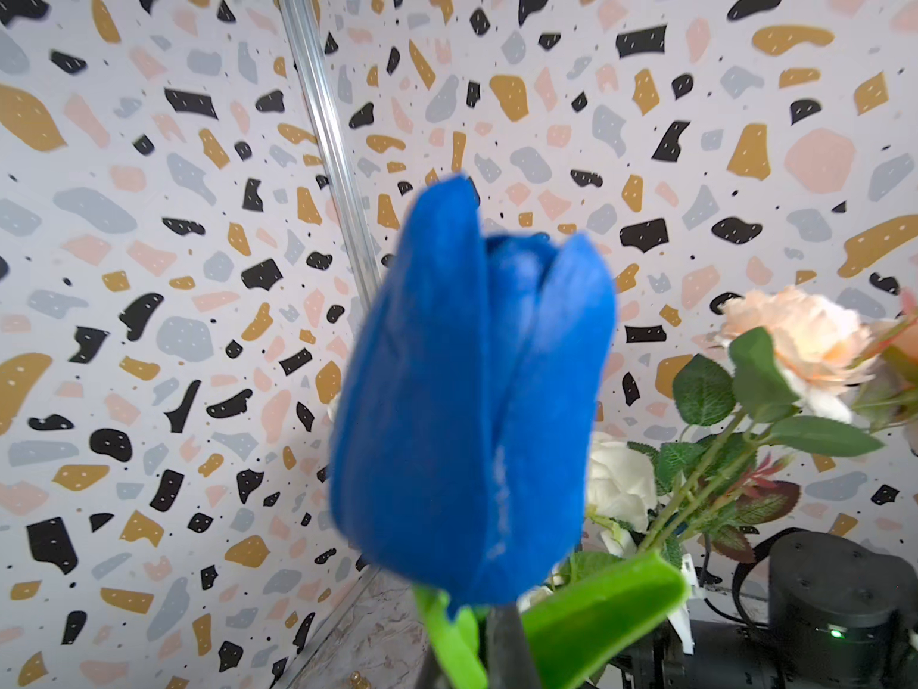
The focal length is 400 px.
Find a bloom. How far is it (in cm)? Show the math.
Position in the image: (820, 336)
Opposite edges: (781, 374), (818, 295)
Size in pixels = sqrt((818 - 781)**2 + (374 - 295)**2) = 87 px
True size ~ 4.2 cm
Distance = focal length * true size / size in pixels = 400 * 4.2 / 87 = 19.3 cm
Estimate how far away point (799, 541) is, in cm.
24.7
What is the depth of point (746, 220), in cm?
45.2
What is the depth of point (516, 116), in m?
0.52
